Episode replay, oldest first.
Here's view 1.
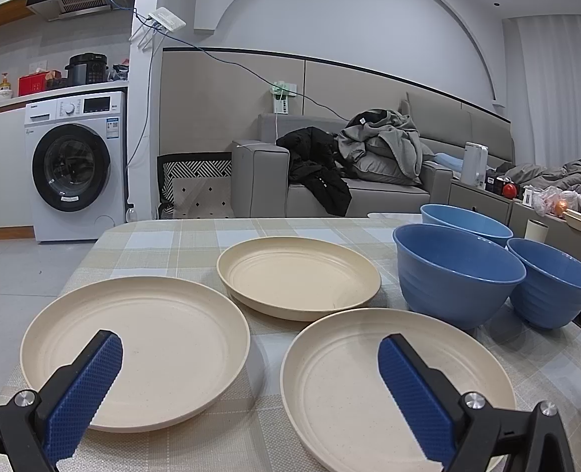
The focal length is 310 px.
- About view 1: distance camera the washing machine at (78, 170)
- Approx. 1.78 m.
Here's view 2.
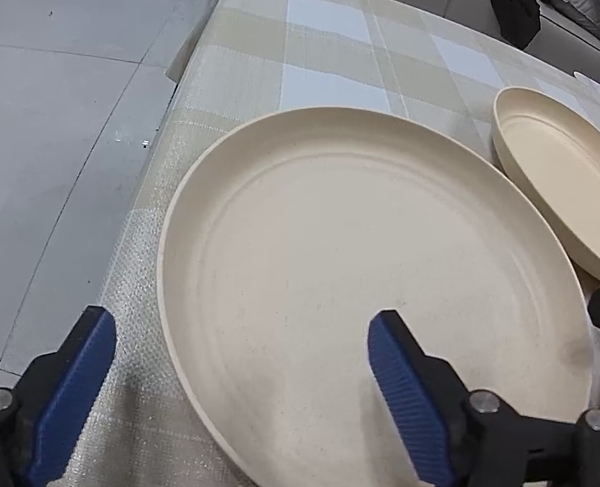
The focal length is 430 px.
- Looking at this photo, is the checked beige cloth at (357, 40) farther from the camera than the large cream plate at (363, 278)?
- Yes.
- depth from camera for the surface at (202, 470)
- Approx. 0.14 m.
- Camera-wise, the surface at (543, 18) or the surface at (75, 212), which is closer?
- The surface at (75, 212).
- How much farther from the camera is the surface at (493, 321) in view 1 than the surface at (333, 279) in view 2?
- 0.19 m.
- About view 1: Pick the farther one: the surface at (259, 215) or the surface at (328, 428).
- The surface at (259, 215).
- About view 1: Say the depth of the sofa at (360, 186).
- Approx. 2.23 m.
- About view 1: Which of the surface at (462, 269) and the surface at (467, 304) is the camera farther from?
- The surface at (462, 269).
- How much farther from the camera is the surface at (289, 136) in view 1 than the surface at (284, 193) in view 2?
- 1.82 m.
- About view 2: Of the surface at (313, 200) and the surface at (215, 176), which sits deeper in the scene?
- The surface at (313, 200).
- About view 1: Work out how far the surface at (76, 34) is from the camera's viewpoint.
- Approx. 1.85 m.
